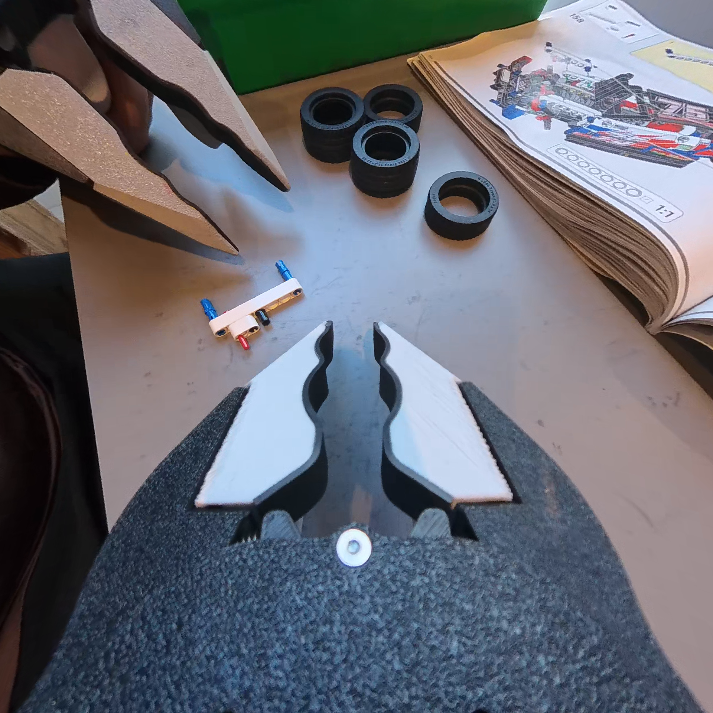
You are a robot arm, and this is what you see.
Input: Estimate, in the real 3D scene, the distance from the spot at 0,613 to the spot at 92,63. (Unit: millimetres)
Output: 317 mm
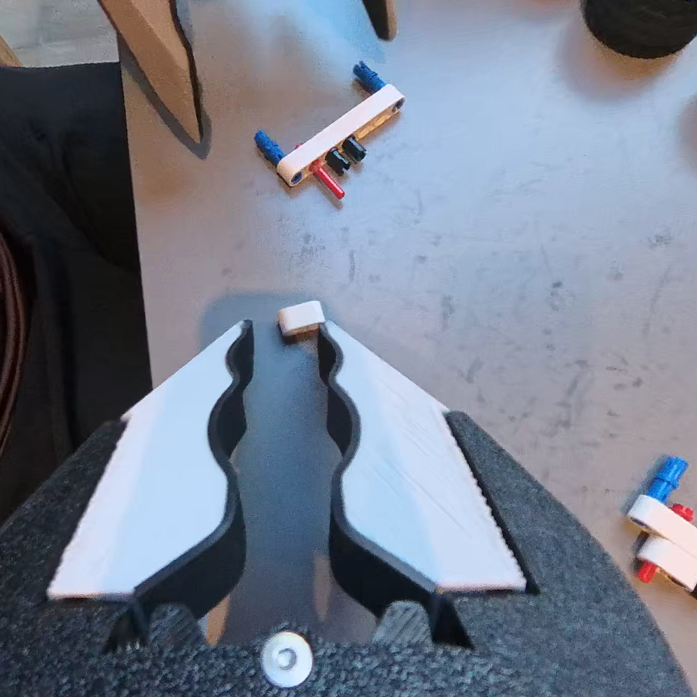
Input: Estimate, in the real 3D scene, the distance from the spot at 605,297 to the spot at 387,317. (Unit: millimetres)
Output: 75 mm
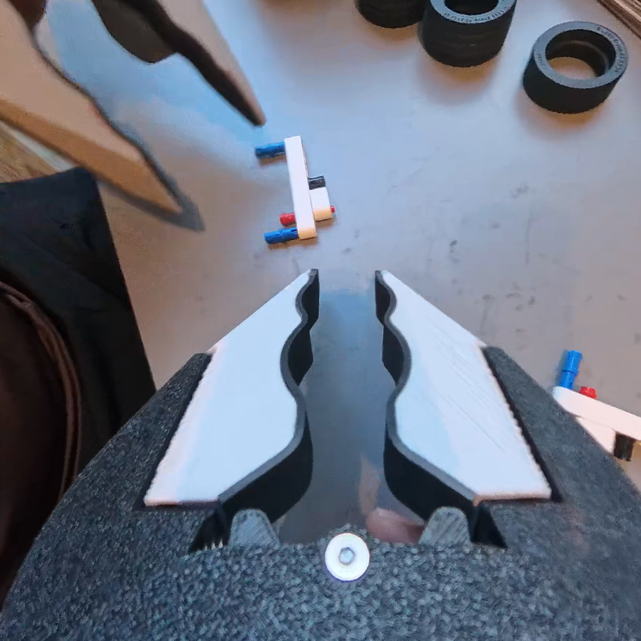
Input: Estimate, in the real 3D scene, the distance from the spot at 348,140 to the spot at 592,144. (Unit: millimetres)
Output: 116 mm
